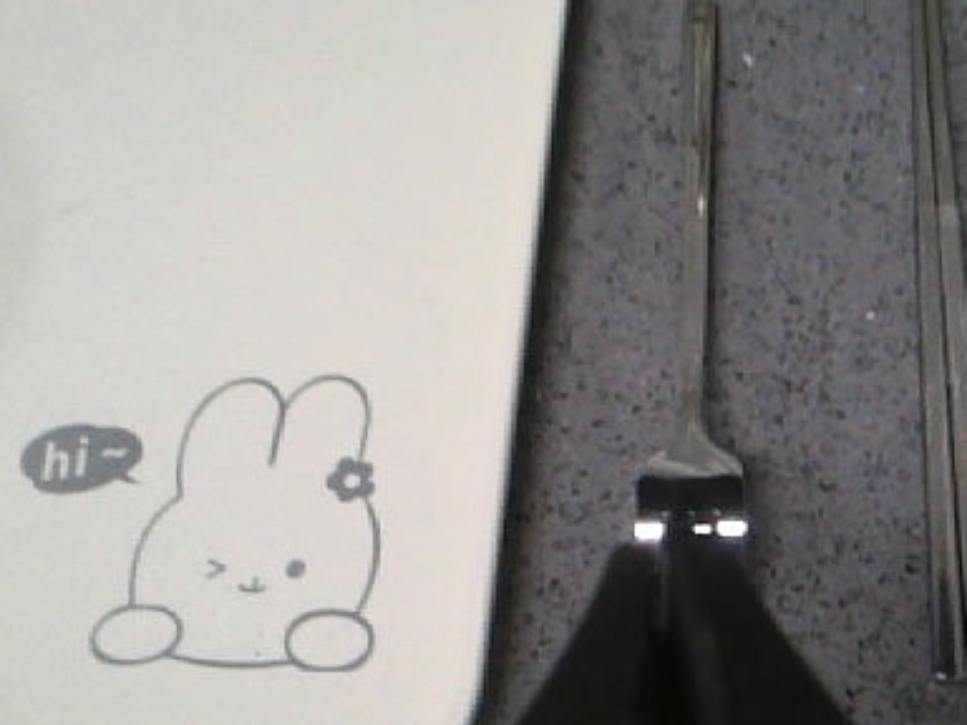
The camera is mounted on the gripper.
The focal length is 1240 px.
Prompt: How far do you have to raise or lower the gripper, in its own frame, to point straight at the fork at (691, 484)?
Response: down: 2.8 in

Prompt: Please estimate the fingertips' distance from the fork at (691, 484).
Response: 6.7 in

